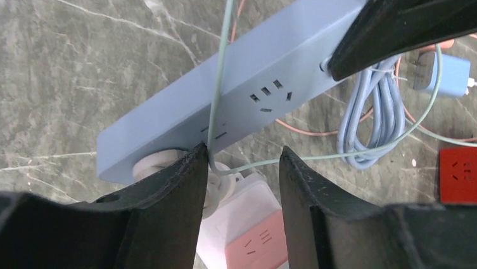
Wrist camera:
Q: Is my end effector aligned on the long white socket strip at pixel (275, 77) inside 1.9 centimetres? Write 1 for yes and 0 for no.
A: 0
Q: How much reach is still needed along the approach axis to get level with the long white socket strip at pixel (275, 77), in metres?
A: 0.010
